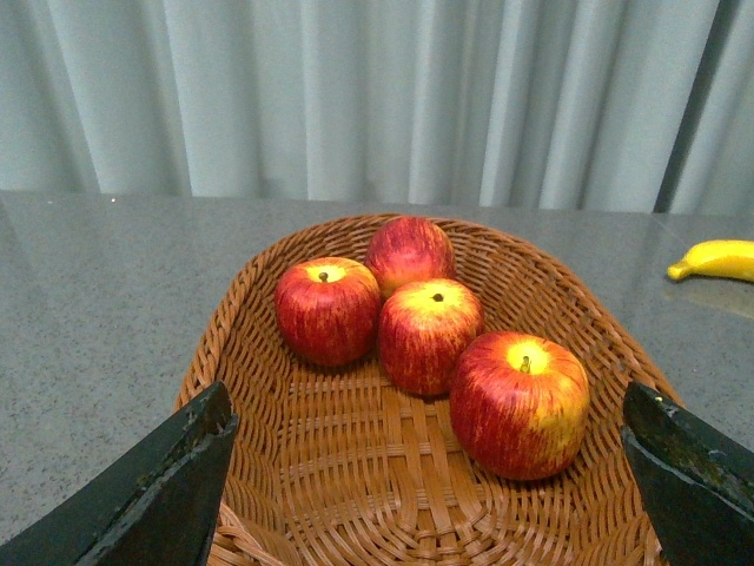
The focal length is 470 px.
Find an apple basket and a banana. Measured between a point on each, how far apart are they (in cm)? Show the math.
Apple basket: pixel (351, 472), depth ≈ 24.9 cm
Banana: pixel (715, 258), depth ≈ 46.0 cm
Offset in the image plane ≈ 37.1 cm
Depth offset = 46.0 − 24.9 = 21.1 cm
Distance = √(offset in the image plane² + depth offset²) = √(37.1² + 21.1²) = 42.7 cm
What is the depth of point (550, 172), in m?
0.634
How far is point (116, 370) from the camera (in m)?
0.334
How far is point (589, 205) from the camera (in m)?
0.673
